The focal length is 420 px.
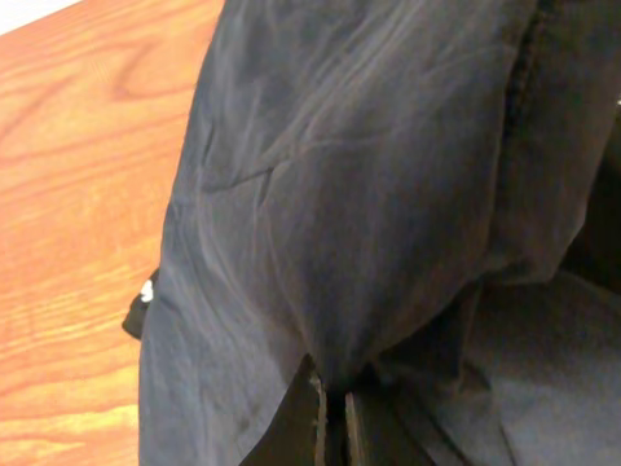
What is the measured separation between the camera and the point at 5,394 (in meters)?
0.338

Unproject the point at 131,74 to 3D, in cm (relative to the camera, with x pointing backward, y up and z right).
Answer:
(-33.9, 12.6, -14.2)

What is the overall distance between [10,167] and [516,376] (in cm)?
40.6

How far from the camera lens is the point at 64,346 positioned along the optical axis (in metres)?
0.330

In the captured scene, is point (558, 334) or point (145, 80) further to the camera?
point (145, 80)

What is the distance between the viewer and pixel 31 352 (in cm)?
33.6

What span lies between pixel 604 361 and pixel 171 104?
0.333 m

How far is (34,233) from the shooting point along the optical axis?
0.347 m

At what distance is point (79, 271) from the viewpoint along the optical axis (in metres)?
0.333

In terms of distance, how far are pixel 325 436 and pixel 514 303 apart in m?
0.195

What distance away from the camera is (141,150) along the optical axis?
330 millimetres

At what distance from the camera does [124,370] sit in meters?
0.316

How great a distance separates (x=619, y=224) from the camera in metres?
0.233

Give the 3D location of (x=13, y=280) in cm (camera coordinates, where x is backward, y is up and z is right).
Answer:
(-34.7, -3.8, -23.7)

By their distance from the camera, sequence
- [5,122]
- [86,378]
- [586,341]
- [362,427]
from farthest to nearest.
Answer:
1. [5,122]
2. [86,378]
3. [586,341]
4. [362,427]

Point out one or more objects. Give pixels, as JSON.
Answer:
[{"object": "navy shorts", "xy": [349, 194]}]

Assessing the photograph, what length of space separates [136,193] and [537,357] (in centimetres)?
29.4

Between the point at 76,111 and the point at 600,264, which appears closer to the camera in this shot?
the point at 600,264
